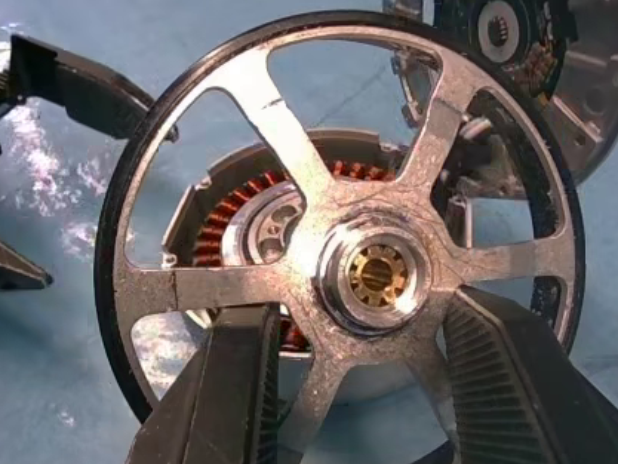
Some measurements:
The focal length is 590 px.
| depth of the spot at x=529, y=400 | 7 centimetres. |
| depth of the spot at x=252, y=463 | 6 centimetres. |
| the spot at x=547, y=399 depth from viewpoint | 7 centimetres. |
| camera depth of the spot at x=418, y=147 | 10 centimetres. |
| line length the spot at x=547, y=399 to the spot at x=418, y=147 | 5 centimetres. |
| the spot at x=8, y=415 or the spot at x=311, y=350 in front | The spot at x=311, y=350. |
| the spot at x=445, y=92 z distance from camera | 10 centimetres. |
